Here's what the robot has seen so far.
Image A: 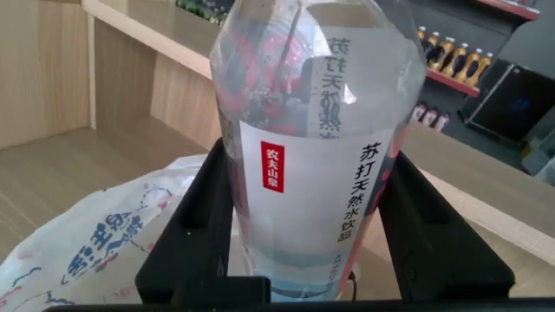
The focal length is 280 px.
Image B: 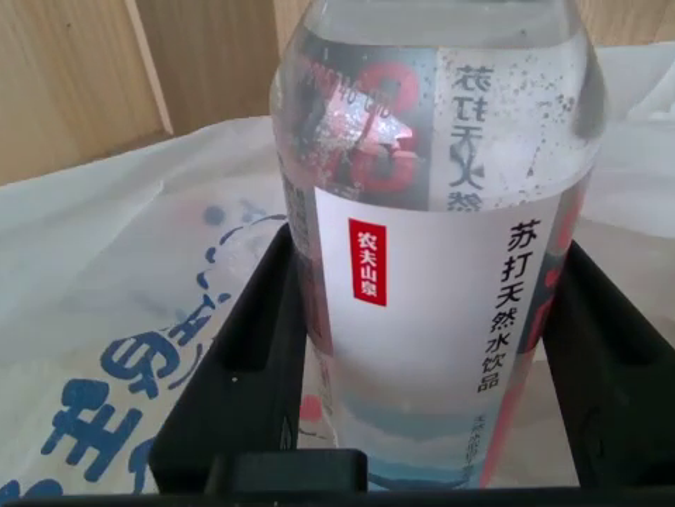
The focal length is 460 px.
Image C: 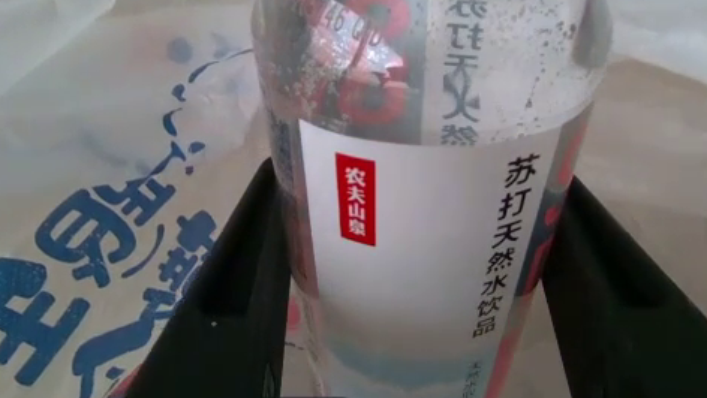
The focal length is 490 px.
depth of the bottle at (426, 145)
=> I'd say 0.069 metres.
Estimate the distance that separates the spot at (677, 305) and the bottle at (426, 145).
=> Straight line: 0.048 metres.
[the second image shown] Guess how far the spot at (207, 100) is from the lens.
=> Roughly 0.413 metres.
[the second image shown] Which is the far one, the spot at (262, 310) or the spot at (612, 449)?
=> The spot at (262, 310), I'd say.
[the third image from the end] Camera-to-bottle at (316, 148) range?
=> 0.070 metres.
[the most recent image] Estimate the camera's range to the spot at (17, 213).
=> Depth: 0.216 metres.
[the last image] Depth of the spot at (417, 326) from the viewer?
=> Its depth is about 0.092 metres.
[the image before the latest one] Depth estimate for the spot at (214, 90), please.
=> Around 0.415 metres.
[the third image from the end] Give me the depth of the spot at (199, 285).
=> 0.061 metres.
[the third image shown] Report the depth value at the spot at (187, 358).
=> I'd estimate 0.071 metres.
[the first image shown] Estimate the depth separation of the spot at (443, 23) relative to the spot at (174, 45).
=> 1.201 metres.
